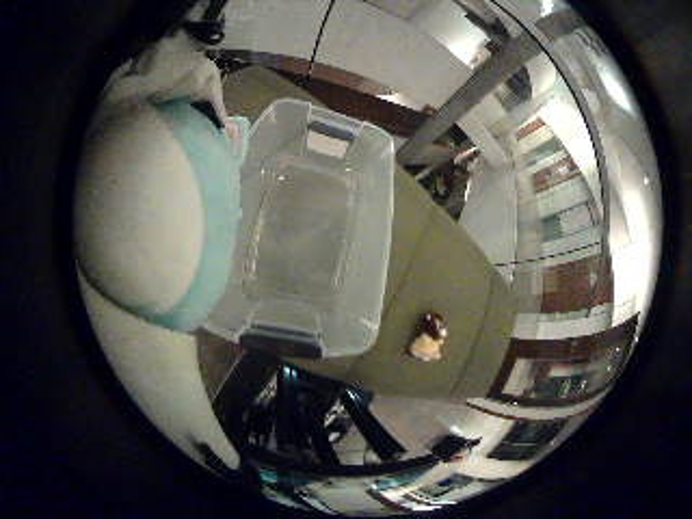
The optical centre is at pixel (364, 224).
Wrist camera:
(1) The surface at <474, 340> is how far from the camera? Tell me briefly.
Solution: The surface at <474, 340> sits 56.4cm from the camera.
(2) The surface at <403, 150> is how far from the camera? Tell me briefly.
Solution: The surface at <403, 150> sits 539.3cm from the camera.
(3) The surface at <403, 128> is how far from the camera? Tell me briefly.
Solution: The surface at <403, 128> sits 491.0cm from the camera.
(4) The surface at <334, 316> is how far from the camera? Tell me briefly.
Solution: The surface at <334, 316> sits 32.6cm from the camera.
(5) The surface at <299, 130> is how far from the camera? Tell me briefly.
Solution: The surface at <299, 130> sits 35.7cm from the camera.
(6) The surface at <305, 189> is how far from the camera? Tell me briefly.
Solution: The surface at <305, 189> sits 43.5cm from the camera.
